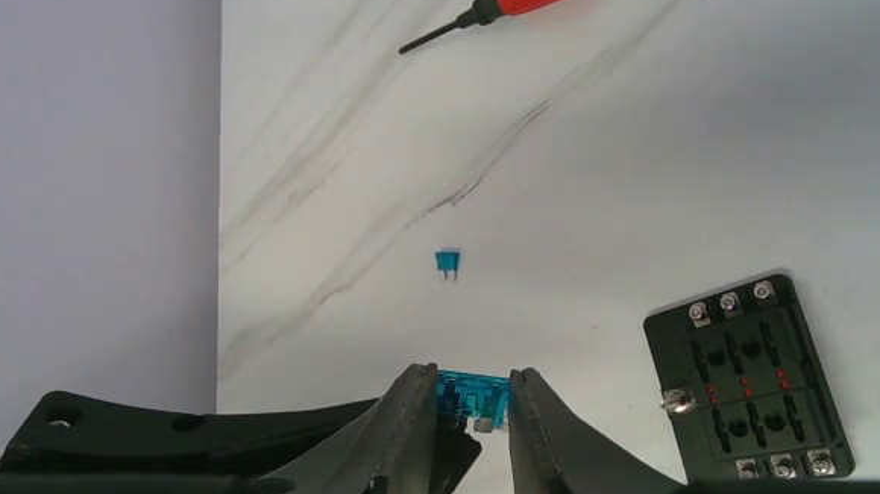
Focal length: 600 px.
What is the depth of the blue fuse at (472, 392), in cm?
16.0
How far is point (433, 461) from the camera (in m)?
0.145
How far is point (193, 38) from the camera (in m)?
0.660
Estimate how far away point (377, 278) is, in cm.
45.1
